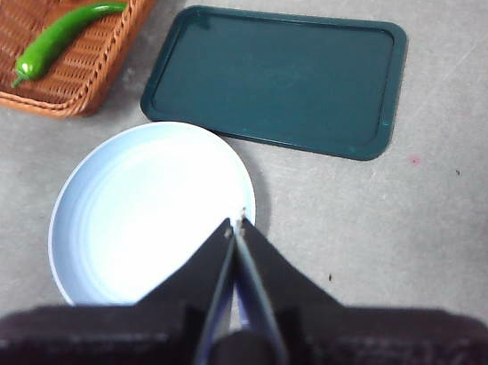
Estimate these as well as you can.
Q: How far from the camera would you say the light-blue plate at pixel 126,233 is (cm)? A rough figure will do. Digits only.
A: 39
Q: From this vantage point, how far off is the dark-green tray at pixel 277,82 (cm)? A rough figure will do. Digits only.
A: 43
